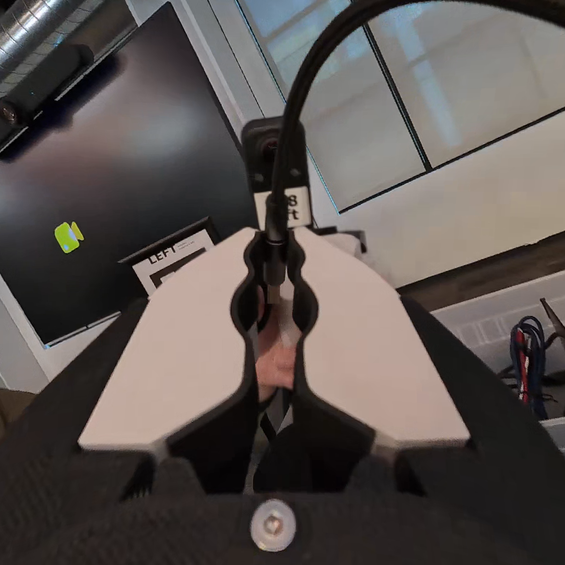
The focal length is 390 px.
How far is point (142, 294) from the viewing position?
0.962 metres

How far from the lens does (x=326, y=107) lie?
272.5cm

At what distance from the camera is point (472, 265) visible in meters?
2.745

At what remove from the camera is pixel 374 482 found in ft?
0.198

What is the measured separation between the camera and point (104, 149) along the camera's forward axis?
1.654 metres

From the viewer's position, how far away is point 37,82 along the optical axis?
150.6 cm

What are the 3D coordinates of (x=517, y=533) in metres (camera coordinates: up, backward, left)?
(-0.034, -0.056, -0.032)

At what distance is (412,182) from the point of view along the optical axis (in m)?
2.671

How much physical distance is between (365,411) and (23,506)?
0.054 metres

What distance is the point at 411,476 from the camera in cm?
6.3

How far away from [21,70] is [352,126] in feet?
7.874

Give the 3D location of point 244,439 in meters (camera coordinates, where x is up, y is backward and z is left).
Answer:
(-0.031, -0.080, 0.008)

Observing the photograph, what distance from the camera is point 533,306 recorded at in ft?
1.378

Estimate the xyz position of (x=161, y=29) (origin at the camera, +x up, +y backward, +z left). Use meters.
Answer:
(0.956, -1.392, 0.458)
